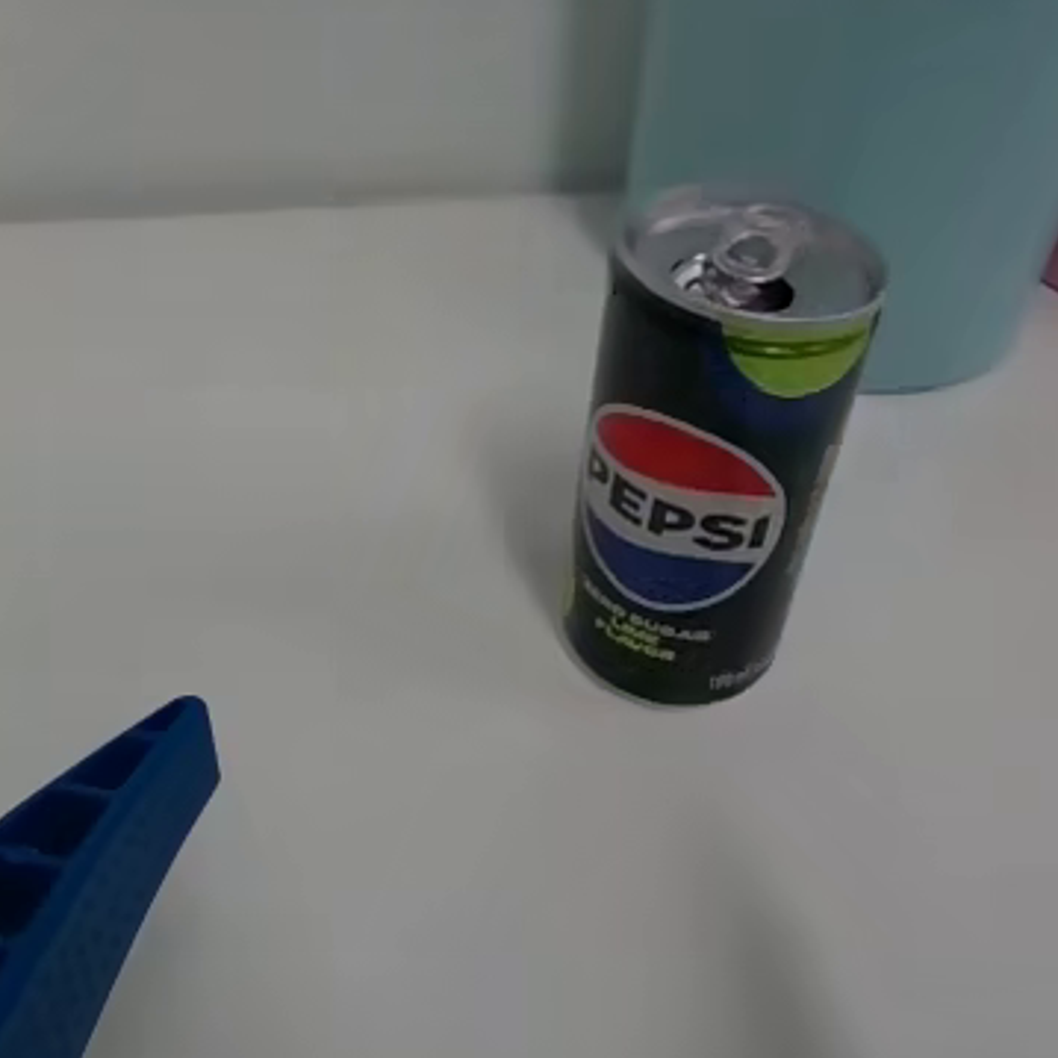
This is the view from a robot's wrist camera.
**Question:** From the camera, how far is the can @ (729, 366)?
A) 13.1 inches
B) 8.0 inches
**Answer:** B

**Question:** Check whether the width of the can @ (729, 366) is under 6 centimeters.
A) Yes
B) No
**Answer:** A

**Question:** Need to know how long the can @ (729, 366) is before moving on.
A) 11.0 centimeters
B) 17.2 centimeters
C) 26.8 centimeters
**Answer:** A

